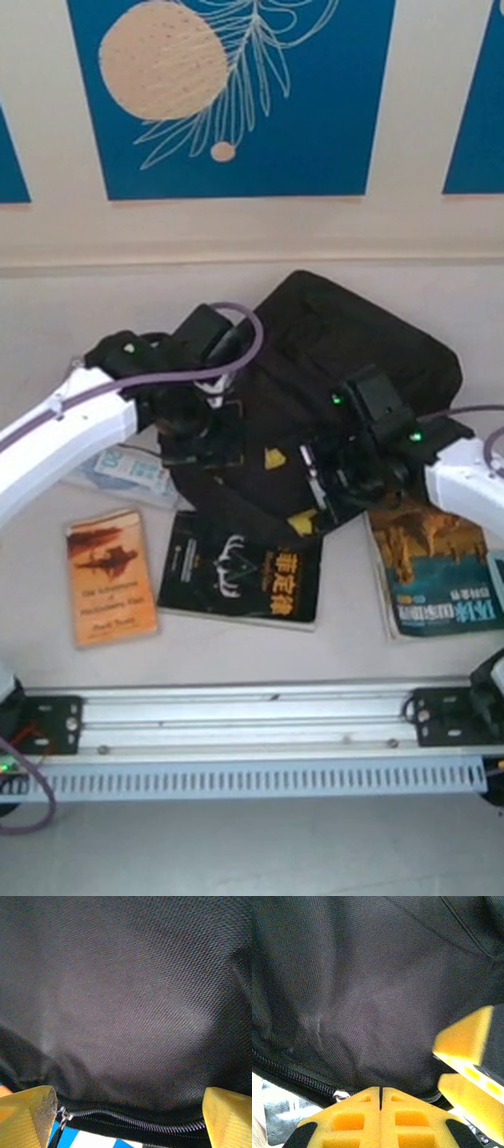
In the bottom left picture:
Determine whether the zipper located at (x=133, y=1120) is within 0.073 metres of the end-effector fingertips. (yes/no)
Yes.
